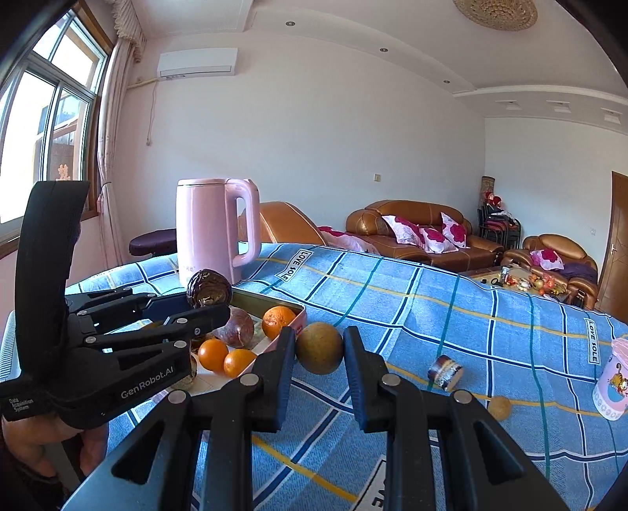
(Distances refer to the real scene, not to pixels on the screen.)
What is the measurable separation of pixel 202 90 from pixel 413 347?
260.9cm

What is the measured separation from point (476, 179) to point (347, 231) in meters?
2.783

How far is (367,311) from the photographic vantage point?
370 mm

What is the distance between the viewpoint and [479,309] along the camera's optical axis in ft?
1.046

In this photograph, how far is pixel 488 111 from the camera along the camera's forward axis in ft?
8.915

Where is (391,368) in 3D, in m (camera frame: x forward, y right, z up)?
(0.251, 0.086, -0.111)

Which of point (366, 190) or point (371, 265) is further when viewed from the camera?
point (366, 190)

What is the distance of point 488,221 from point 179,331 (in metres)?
4.092

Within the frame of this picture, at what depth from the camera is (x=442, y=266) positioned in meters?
2.100

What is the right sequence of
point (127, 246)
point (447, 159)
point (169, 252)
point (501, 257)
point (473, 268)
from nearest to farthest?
point (169, 252), point (127, 246), point (473, 268), point (501, 257), point (447, 159)

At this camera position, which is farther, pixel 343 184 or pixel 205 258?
pixel 343 184

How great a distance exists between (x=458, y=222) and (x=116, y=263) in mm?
3974

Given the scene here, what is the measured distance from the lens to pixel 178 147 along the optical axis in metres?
1.777

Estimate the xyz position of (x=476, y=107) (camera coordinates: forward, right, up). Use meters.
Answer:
(2.743, 2.762, 2.821)

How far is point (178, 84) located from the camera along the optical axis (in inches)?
60.36

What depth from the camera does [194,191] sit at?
0.383 meters

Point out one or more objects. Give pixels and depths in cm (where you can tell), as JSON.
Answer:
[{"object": "small dark cylinder", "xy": [446, 372], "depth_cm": 21.0}, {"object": "reddish-brown fruit", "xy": [236, 328], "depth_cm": 26.1}, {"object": "blue checked cloth", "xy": [432, 315], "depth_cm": 33.1}, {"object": "pink cup", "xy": [612, 385]}, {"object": "round tan fruit", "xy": [319, 348], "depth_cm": 11.0}, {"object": "dark fruit", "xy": [209, 288], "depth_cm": 17.2}]

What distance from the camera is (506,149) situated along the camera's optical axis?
2815mm
